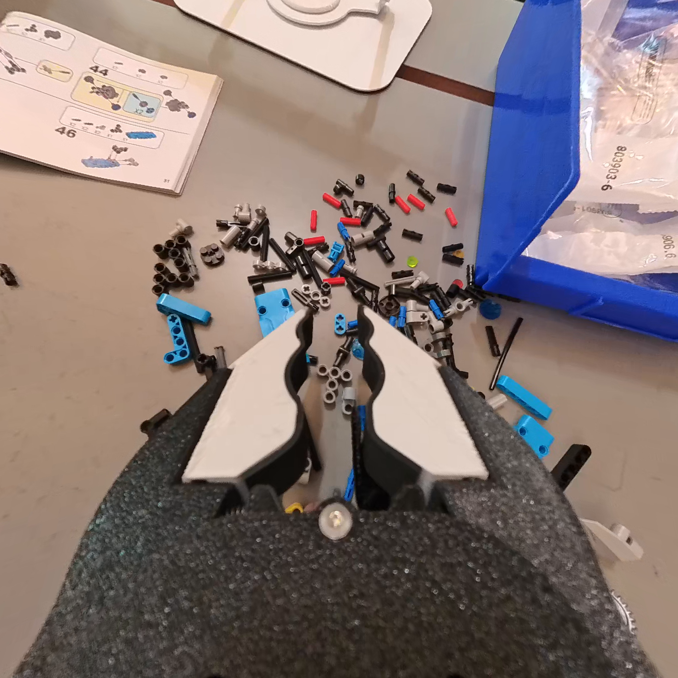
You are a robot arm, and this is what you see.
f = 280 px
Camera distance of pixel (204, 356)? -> approximately 17.4 centimeters
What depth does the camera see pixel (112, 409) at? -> approximately 17.3 centimeters
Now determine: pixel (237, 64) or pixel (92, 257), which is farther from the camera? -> pixel (237, 64)
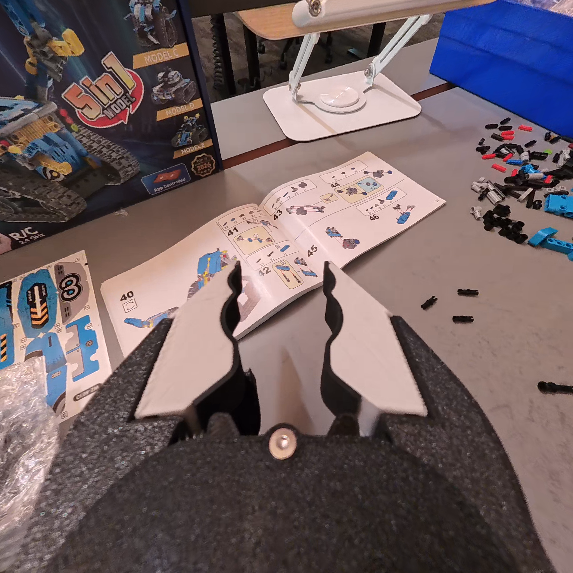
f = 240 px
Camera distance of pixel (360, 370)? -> approximately 7.2 centimeters
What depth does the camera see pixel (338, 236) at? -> approximately 24.8 centimeters
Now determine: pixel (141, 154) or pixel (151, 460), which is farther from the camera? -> pixel (141, 154)
